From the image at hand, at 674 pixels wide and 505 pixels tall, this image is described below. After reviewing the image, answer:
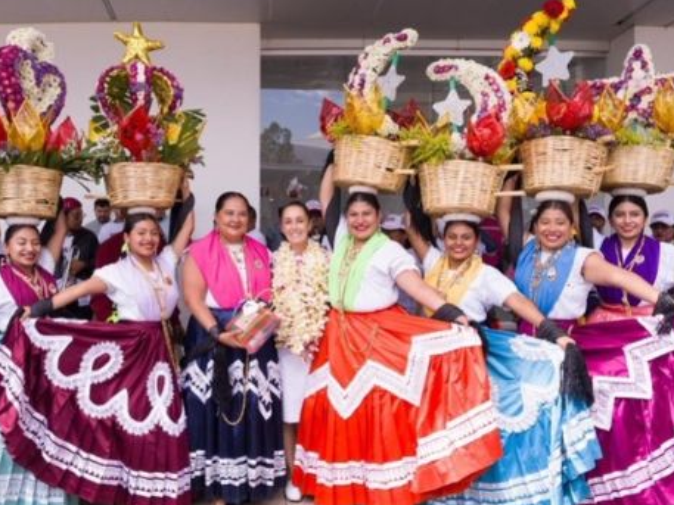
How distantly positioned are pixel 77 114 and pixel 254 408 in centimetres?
521

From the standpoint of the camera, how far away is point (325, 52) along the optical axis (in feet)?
28.9

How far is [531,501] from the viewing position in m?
3.56

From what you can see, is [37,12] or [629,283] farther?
[37,12]

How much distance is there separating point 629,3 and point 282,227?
5920 millimetres

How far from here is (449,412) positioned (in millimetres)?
3573

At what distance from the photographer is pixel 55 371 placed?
3.40 m

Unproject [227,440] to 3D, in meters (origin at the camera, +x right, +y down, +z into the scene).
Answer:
(-0.61, 1.03, 3.78)

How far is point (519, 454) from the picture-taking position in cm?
362

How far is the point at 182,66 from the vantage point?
25.2 feet

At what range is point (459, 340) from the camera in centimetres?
366

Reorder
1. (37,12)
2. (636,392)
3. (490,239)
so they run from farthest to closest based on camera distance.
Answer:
(37,12) → (490,239) → (636,392)

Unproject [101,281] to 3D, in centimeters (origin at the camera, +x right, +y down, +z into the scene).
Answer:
(-129, 16, 363)

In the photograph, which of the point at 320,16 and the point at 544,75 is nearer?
the point at 544,75

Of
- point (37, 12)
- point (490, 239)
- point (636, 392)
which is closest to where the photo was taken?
point (636, 392)

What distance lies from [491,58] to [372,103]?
5.98 m

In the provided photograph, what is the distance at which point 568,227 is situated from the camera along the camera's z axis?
391 centimetres

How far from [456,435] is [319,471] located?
80 cm

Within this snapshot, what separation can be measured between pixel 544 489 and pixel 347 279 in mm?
1400

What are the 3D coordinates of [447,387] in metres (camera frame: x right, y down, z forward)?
(0.53, 0.67, 3.61)

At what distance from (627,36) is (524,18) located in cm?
142

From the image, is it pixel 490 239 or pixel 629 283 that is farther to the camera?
pixel 490 239

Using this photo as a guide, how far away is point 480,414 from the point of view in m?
3.51
